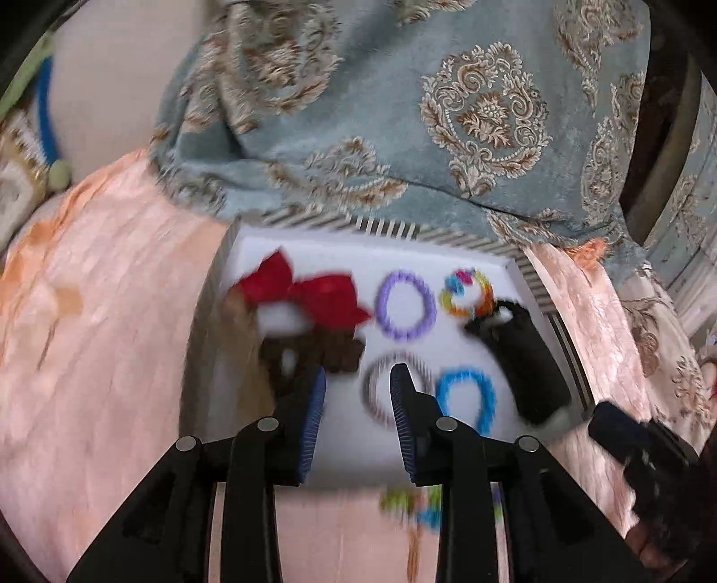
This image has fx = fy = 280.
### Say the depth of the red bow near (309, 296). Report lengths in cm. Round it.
20

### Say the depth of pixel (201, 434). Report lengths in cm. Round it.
13

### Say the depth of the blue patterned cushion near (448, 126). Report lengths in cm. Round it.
30

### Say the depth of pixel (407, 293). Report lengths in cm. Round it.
26

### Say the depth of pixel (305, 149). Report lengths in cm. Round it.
31

